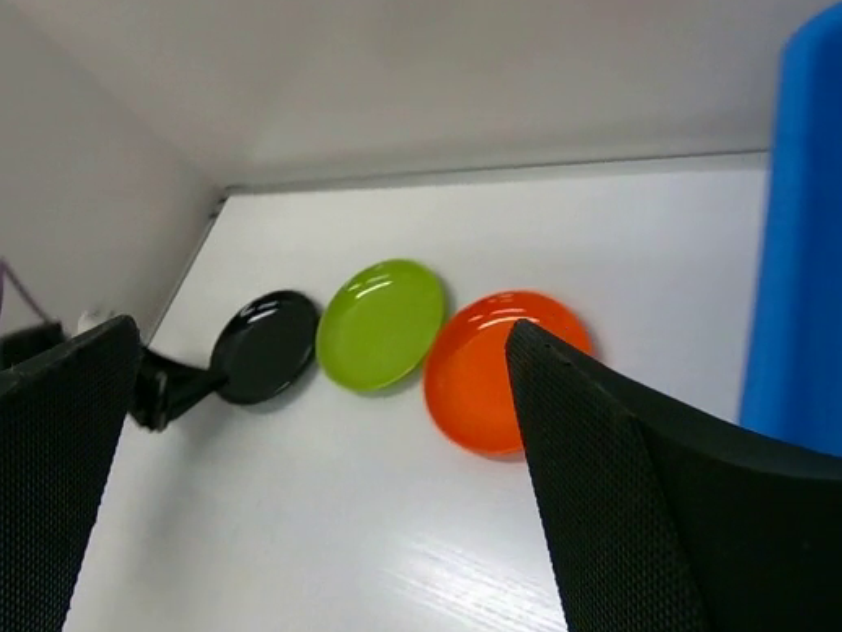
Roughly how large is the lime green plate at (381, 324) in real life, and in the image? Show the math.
True size ≈ 14.7 cm
Edges: (343, 386), (416, 263)
Apparent size = sqrt((416 - 343)^2 + (386 - 263)^2) = 143 px
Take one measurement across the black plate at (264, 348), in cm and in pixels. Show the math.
True size ≈ 15.0 cm
Edges: (219, 394), (311, 302)
Apparent size = sqrt((311 - 219)^2 + (394 - 302)^2) = 130 px
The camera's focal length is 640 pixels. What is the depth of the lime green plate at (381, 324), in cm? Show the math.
Distance = focal length * true size / apparent size = 640 * 14.7 / 143 = 65.8 cm
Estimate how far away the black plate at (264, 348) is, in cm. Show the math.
Distance = focal length * true size / apparent size = 640 * 15.0 / 130 = 73.8 cm
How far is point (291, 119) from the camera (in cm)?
78.6
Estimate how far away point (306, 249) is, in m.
0.81
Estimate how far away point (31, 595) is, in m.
0.10
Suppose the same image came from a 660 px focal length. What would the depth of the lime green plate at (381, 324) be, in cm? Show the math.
Distance = focal length * true size / apparent size = 660 * 14.7 / 143 = 67.8 cm
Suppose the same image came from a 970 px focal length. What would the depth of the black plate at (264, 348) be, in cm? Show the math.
Distance = focal length * true size / apparent size = 970 * 15.0 / 130 = 111.9 cm
